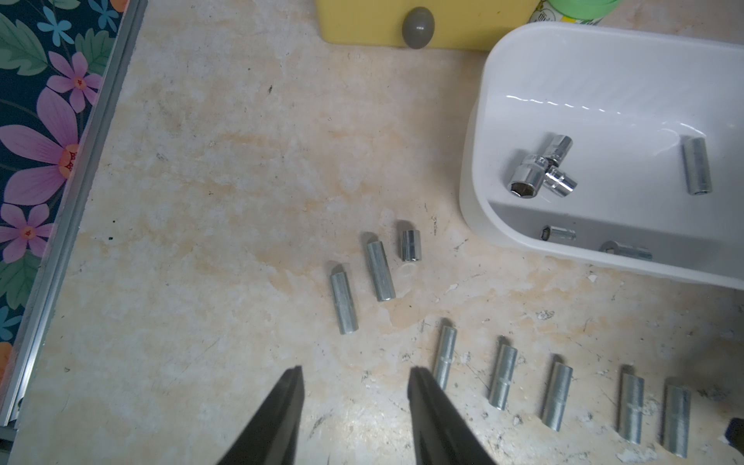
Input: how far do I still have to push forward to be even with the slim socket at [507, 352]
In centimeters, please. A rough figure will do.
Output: 9 cm
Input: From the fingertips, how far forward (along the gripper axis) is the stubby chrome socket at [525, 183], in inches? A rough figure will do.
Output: 6 in
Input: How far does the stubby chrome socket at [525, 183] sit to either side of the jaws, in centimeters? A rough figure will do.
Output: right: 14 cm
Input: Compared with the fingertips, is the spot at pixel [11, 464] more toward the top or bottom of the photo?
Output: bottom
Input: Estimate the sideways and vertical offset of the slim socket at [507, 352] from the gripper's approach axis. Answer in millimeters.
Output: right: 119 mm; down: 90 mm
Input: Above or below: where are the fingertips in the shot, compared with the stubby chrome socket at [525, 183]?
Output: below
